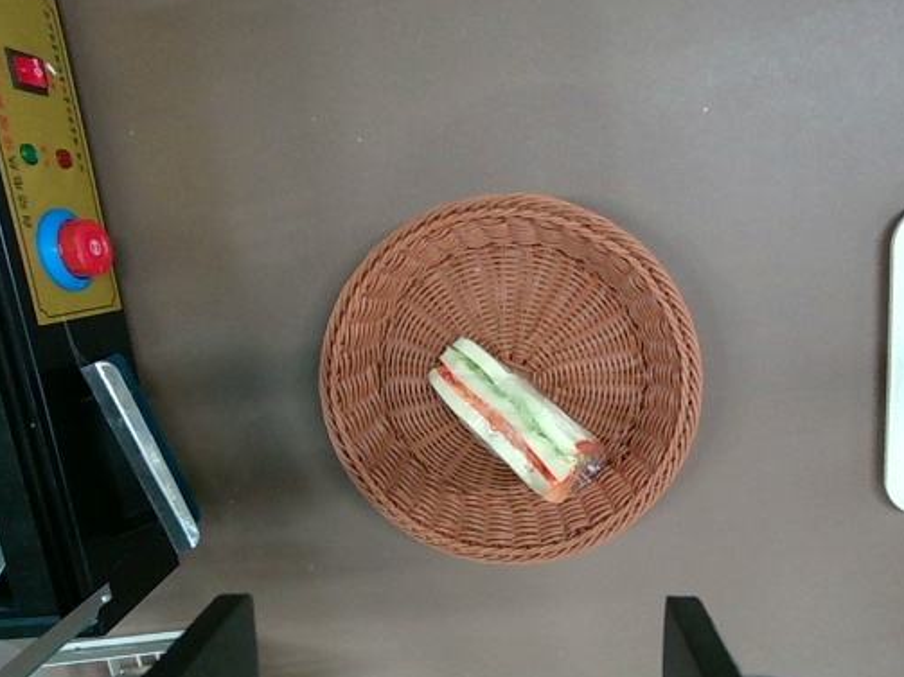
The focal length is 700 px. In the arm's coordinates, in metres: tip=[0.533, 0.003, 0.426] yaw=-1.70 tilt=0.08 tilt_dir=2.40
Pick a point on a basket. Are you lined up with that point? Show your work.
Basket: pixel (531, 275)
Going straight down, the gripper lands at: (522, 331)
Offset right in the picture ≈ 0.007 m
Offset up in the picture ≈ 0.044 m
Picture right, in the arm's axes = (cos(yaw), sin(yaw)) = (cos(-1.70), sin(-1.70)) = (-0.129, -0.992)
Picture up, in the arm's axes = (-sin(yaw), cos(yaw)) = (0.992, -0.129)
Move = offset right · picture right + offset up · picture up = 0.007 · (-0.129, -0.992) + 0.044 · (0.992, -0.129) = (0.043, -0.013) m
Target = tip + move = (0.533, 0.003) + (0.043, -0.013) = (0.576, -0.010) m
Length of the move = √(0.043² + (-0.013)²) = 0.045 m
Lined up (within 0.02 m)? 0.045 ≥ 0.02, so no
